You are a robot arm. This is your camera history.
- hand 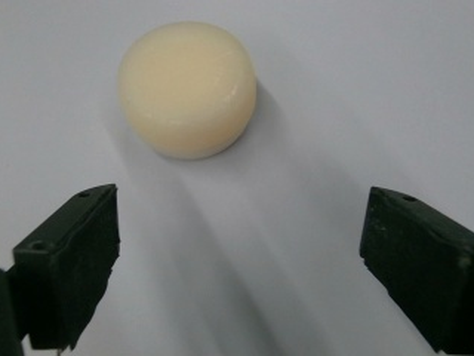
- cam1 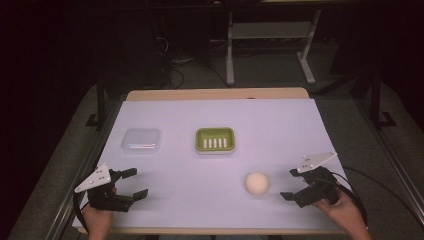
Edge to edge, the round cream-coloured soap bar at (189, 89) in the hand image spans sixty-two millimetres.
